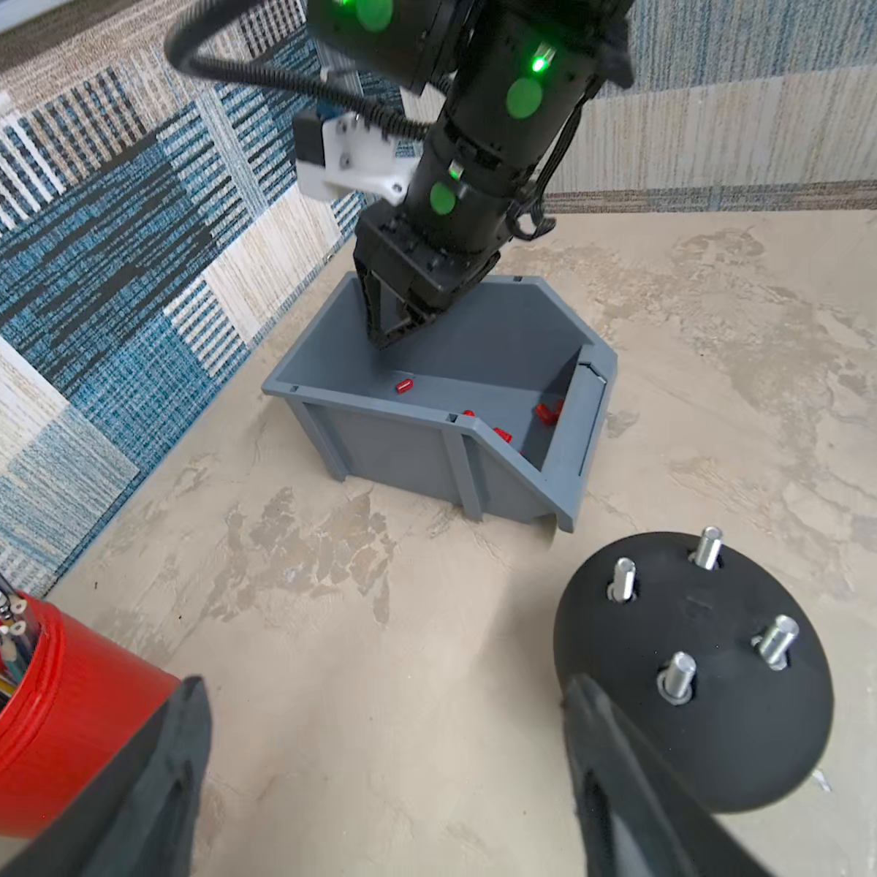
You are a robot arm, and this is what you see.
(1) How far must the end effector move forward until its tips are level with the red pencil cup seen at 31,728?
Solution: Around 0.093 m
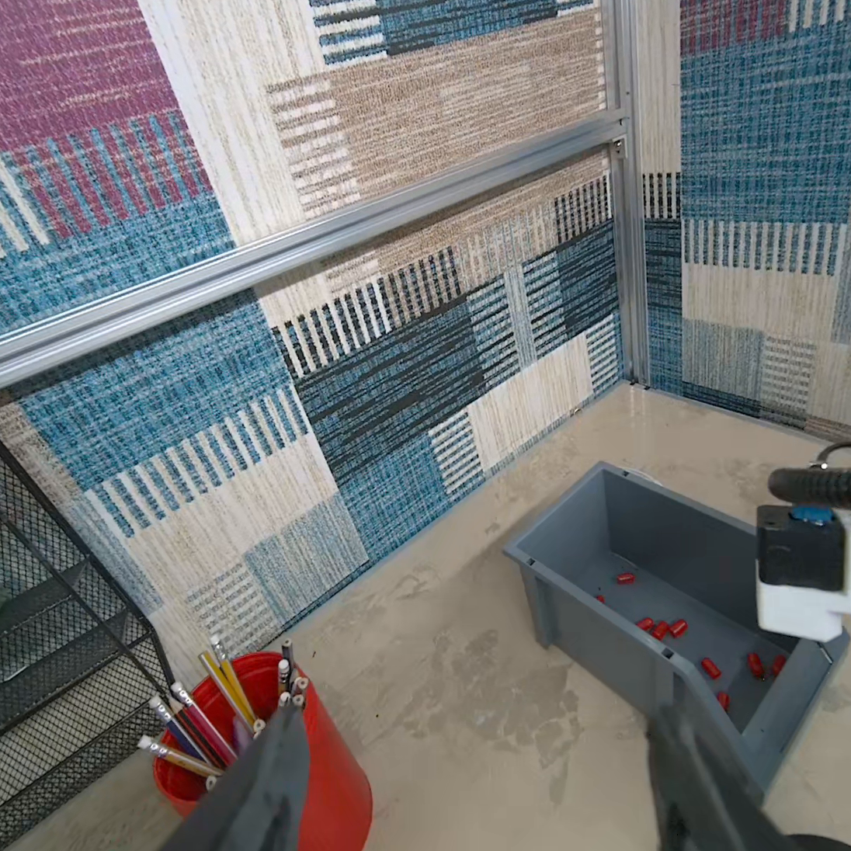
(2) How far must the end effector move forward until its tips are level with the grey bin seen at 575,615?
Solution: Around 0.286 m
